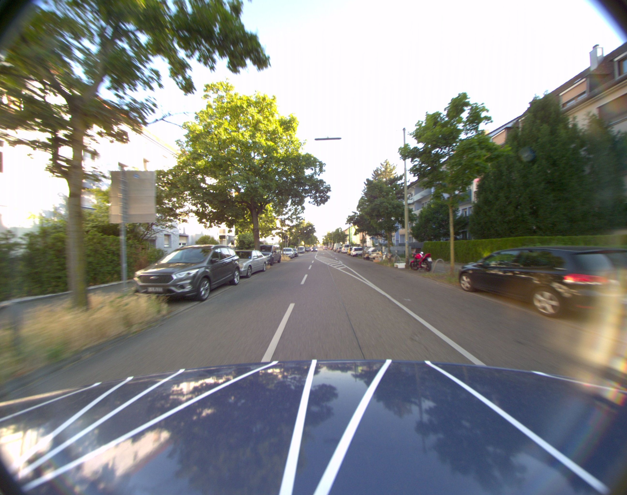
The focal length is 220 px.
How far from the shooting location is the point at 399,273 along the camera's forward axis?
13.2m

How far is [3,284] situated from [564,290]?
1415cm

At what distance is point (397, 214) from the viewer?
53.6 ft

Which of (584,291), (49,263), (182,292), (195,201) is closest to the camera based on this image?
(584,291)

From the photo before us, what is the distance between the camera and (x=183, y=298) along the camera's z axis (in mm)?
5861

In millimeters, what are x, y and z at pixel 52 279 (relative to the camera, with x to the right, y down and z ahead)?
(-8907, 1001, 7492)

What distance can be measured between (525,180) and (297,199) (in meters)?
16.3

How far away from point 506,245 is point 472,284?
699 centimetres

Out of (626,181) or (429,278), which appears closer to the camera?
(429,278)

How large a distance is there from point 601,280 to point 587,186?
468 inches

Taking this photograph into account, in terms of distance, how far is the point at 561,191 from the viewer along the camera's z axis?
39.2ft

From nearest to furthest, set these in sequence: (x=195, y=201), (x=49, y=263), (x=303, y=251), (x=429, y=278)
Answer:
(x=49, y=263) → (x=429, y=278) → (x=195, y=201) → (x=303, y=251)

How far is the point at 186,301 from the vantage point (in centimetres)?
592

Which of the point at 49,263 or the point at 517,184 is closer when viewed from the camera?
the point at 49,263

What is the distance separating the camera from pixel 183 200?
11224 mm

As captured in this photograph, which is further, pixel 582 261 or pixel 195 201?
pixel 195 201

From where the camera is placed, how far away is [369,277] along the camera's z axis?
11158mm

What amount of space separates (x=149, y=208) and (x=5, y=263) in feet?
18.2

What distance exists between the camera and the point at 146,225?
498 centimetres

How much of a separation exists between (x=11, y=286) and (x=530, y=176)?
22.0m

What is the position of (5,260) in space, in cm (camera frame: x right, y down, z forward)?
(-896, 32, 638)

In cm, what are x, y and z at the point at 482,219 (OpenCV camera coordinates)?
(1131, -208, 1484)

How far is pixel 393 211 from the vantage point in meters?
16.1
